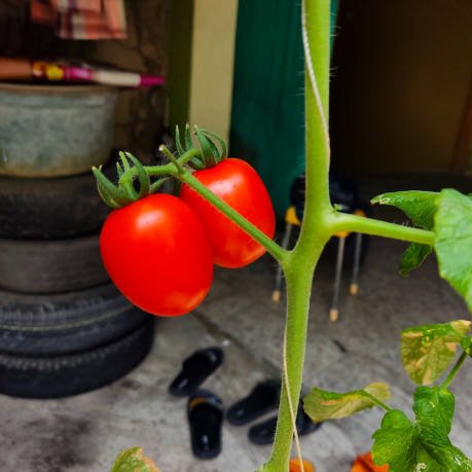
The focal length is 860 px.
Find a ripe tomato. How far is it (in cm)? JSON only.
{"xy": [157, 255], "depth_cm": 38.0}
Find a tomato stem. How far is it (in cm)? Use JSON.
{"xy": [233, 216], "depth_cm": 35.8}
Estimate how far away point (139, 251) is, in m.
0.379
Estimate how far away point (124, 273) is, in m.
0.386
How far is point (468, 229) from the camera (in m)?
0.315
